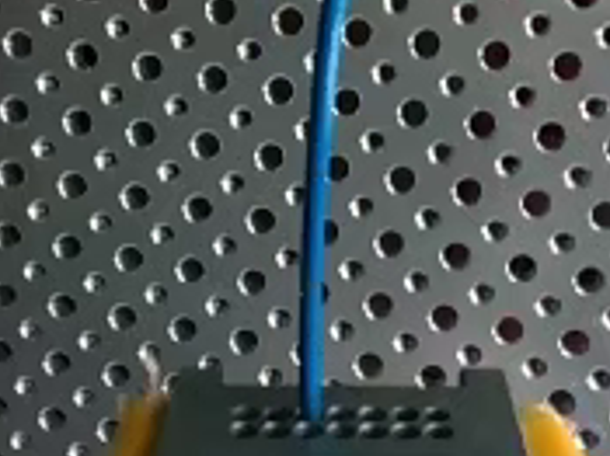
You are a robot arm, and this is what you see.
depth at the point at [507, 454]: 11 centimetres
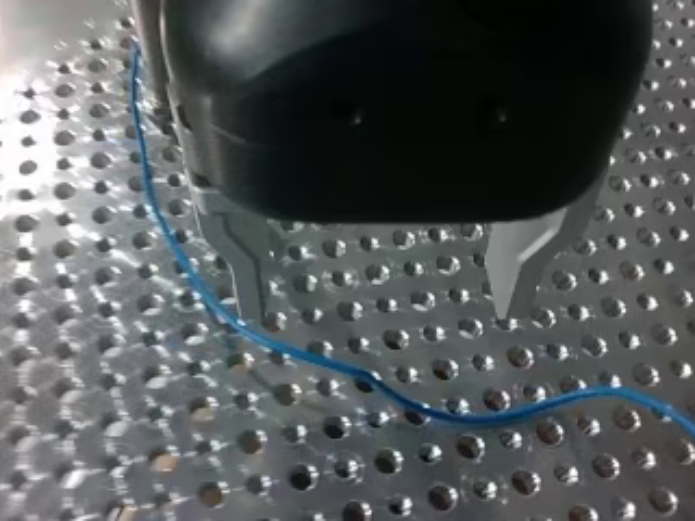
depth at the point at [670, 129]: 31 centimetres
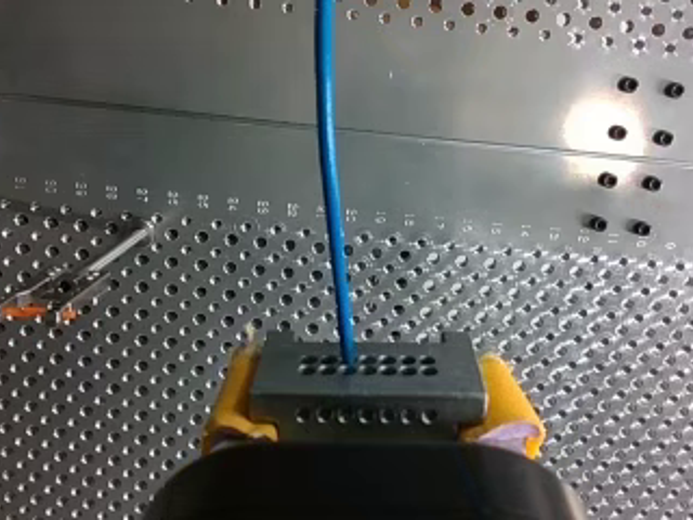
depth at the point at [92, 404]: 48 centimetres
